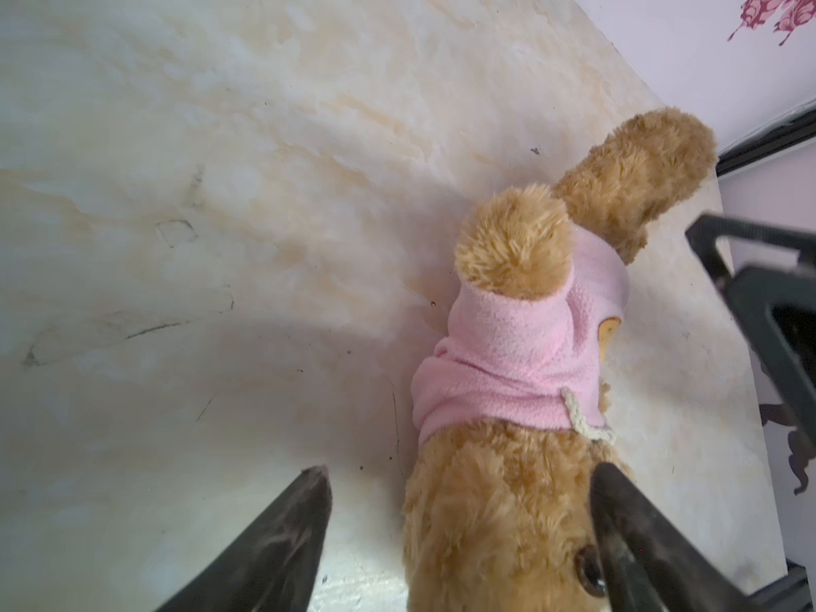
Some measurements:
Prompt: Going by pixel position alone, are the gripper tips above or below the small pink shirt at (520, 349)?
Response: below

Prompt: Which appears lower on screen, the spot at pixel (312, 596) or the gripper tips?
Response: the spot at pixel (312, 596)

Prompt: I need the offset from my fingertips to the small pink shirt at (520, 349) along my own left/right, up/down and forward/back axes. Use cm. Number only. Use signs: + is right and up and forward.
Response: 2.9, 0.0, 6.0

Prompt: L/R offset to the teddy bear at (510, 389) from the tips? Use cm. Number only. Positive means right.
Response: 2.6

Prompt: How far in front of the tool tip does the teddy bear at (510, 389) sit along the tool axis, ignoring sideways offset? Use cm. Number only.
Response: 5.9

